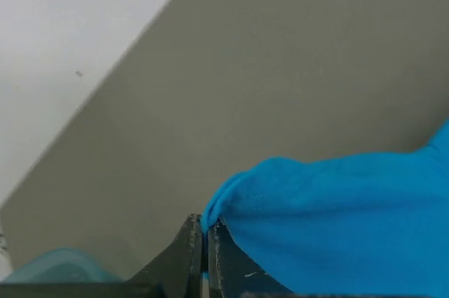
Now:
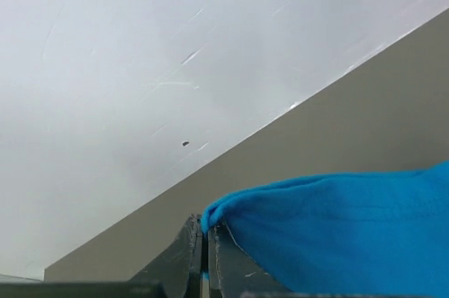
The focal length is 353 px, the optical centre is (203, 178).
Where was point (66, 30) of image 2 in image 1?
[2, 1]
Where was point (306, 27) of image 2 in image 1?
out of view
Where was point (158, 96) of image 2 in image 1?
[58, 40]
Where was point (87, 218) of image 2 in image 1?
[25, 149]
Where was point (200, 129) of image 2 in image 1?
[87, 62]
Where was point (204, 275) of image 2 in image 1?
on the gripper
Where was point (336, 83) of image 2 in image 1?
[154, 20]
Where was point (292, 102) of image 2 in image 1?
[135, 37]
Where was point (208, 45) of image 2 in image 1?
[79, 4]
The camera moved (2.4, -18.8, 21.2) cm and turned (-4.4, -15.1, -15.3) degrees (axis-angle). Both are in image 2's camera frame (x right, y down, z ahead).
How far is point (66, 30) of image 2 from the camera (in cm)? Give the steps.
Match in image 1: (2, 1)
Lens distortion: small
With the camera's turn undone = (2, 1) rotated by (4.4, 15.1, 15.3) degrees = (157, -50)
Parallax in x = 157 - 66 = 91 px
Pixels from centre = 157 - 203 = -46 px
Depth = (focal length × move right - pixels from centre × move ahead) / parallax = (353 × 2.4 - (-46) × 21.2) / 91 = (847.2 - (-975.2)) / 91 = 1822.4 / 91 = 20.0 cm
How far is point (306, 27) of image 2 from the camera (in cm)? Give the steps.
Match in image 1: out of view, so can't triangulate
Estimated depth ≈ 23.7 cm
